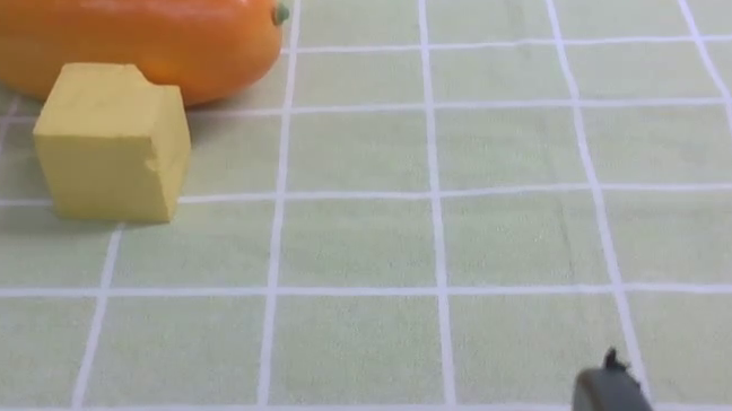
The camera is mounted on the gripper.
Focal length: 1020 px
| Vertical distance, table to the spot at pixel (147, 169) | 2.2 cm |
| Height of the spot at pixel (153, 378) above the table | 0.0 cm |
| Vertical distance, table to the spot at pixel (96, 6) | 4.5 cm |
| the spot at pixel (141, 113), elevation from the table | 3.4 cm |
